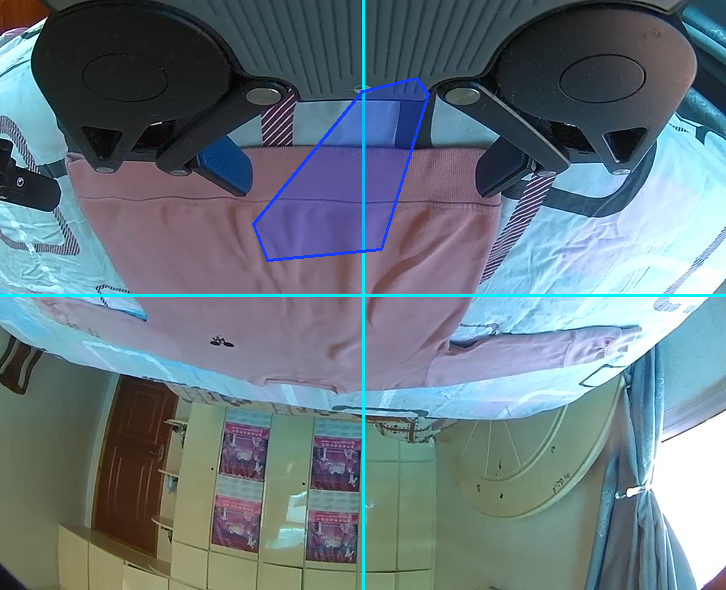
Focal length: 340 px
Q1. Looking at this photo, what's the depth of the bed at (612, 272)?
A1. 35.0 centimetres

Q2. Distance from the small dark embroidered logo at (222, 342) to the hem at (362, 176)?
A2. 41.5 centimetres

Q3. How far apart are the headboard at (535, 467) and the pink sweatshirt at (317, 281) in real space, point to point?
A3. 127.7 centimetres

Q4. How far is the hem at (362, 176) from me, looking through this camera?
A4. 27.3 centimetres

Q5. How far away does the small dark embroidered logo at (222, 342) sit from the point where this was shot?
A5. 54.7 centimetres

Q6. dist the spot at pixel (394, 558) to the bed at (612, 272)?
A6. 264.8 centimetres

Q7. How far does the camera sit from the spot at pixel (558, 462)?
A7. 95.4 centimetres

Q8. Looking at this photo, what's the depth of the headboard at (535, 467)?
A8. 108.6 centimetres

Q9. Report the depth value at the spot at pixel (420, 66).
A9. 5.3 centimetres

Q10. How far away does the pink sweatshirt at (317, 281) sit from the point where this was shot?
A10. 39.2 centimetres

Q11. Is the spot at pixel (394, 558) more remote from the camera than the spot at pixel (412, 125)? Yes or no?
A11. yes

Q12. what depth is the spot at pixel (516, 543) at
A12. 109.1 centimetres

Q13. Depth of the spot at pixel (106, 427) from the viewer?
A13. 260.6 centimetres

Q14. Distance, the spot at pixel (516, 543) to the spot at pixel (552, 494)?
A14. 46.8 centimetres

